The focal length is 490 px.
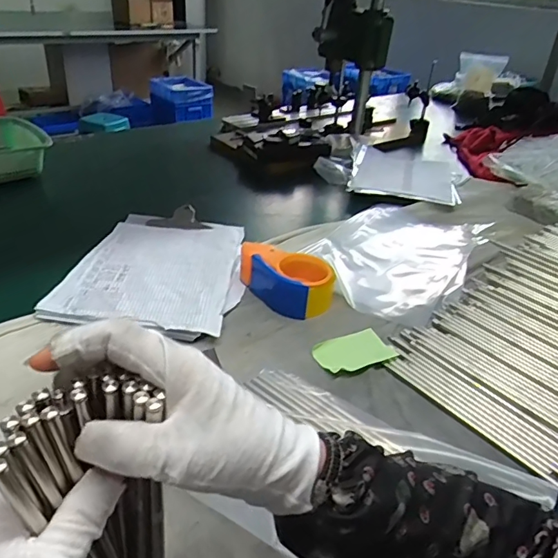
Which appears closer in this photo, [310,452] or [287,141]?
[310,452]

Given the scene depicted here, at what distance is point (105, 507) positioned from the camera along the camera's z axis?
0.230 metres

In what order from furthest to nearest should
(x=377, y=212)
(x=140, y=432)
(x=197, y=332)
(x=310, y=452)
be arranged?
1. (x=377, y=212)
2. (x=197, y=332)
3. (x=310, y=452)
4. (x=140, y=432)

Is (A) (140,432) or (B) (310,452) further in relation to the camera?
(B) (310,452)

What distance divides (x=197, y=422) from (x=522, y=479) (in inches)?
12.49

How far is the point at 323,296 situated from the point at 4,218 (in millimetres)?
777

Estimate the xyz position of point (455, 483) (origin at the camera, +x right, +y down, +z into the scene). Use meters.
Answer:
(0.101, 0.117, 0.280)

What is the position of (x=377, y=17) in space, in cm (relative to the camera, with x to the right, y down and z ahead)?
(23.9, -63.2, 118.7)

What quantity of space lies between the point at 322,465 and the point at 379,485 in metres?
0.034

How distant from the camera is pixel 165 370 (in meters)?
0.229

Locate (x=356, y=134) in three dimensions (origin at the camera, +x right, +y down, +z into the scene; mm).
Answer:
(215, -400, 1356)

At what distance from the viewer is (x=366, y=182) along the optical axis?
1083 mm

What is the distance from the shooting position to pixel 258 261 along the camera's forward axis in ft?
2.313

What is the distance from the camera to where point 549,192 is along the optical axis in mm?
1118

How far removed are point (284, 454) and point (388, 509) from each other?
0.063 metres

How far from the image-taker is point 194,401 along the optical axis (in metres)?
0.227

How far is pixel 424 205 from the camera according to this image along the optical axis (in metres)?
1.043

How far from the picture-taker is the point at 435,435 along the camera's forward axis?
51.6 cm

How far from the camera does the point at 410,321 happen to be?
68.4cm

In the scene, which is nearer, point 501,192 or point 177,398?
point 177,398

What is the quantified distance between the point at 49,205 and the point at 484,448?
39.73 inches

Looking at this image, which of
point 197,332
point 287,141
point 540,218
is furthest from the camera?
point 287,141

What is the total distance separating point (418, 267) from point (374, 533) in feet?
2.134
